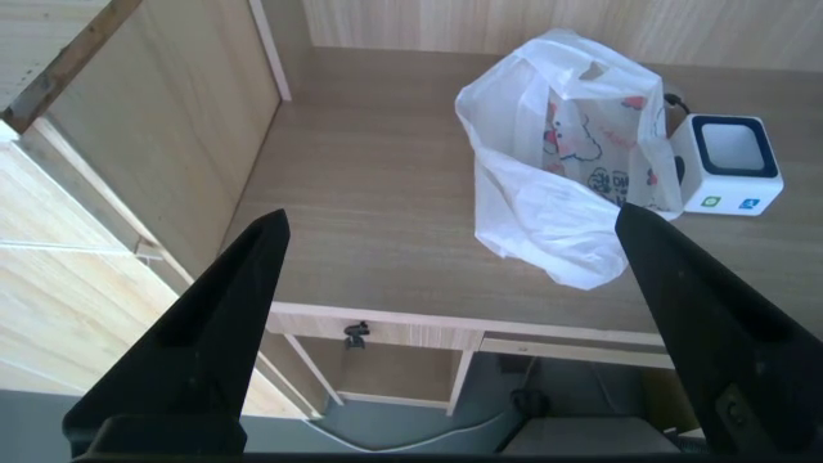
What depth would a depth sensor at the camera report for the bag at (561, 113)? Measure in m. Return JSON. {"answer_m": 0.590}
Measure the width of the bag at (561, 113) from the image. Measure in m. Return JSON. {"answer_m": 0.235}
